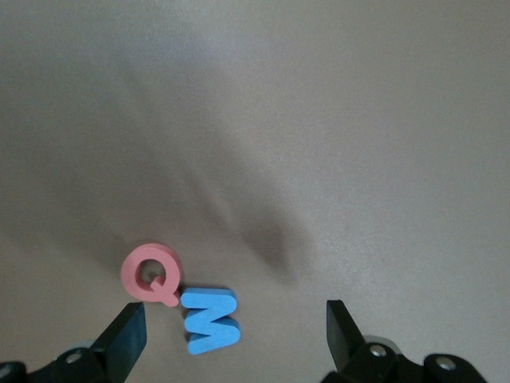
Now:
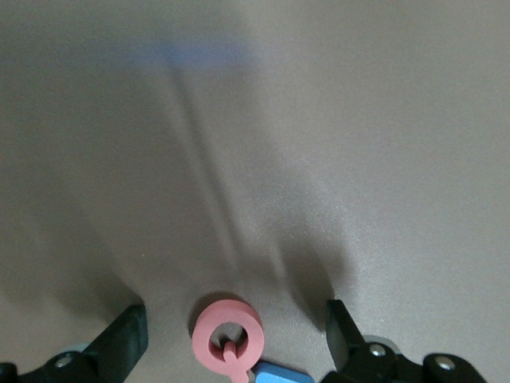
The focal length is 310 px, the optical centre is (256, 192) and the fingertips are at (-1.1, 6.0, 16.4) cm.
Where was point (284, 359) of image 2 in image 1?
[206, 281]
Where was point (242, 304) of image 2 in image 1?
[160, 246]
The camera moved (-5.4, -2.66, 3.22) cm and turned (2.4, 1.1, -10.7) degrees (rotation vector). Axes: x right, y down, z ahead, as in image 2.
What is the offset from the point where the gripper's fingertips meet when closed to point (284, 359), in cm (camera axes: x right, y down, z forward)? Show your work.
In image 1: (206, 281)
Lens distortion: small
Corrected for the turn = (206, 281) rotated by (-2.4, -1.1, 10.7) degrees = (182, 284)
Disparity in x = 182 − 284 = -102 px
Pixels from centre = 182 − 256 = -74 px
Depth = (focal length × move right − pixels from centre × move ahead) ÷ disparity = (310 × (-5.4) − (-74) × 3.22) ÷ (-102) = (-1674 − (-238.28)) ÷ (-102) = -1435.72 ÷ (-102) = 14.1 cm
Right of the camera = (x − centre x) × depth ÷ focal length = (284 − 256) × 14.1 ÷ 310 = 1.3 cm
Down from the camera = (y − centre y) × depth ÷ focal length = (359 − 192) × 14.1 ÷ 310 = 7.6 cm
From the fingertips = (right, down, depth) − fingertips = (1.3, 7.6, 14.1) − (-1.1, 6.0, 16.4) = (2.4, 1.6, -2.3) cm
Is that point where the fingertips would close? maybe
